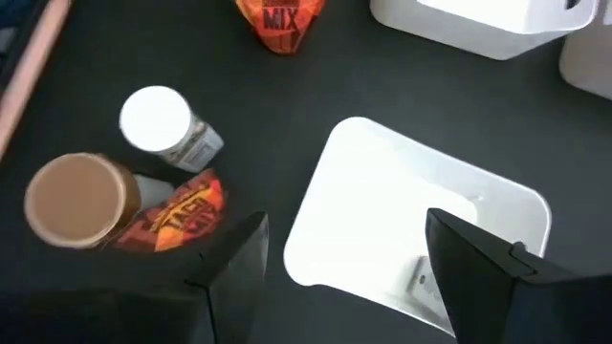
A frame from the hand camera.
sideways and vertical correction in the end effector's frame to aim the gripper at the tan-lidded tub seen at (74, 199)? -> It's 151 mm left and 24 mm down in the gripper's frame.
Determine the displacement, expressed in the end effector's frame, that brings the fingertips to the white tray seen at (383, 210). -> In the tool frame, the offset from the fingertips to the white tray seen at (383, 210) is 67 mm right, 90 mm down and 187 mm forward.
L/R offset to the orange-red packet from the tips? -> Estimate: 107 mm left.
